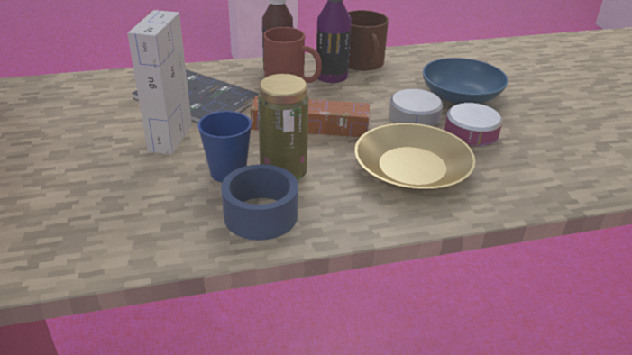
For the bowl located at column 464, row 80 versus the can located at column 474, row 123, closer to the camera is the can.
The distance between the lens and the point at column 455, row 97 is 98.0 cm.
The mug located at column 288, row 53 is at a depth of 98.8 cm.
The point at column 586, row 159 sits 88.9 cm from the camera.
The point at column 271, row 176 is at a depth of 76.4 cm.
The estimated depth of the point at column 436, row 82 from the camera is 106.7 cm.
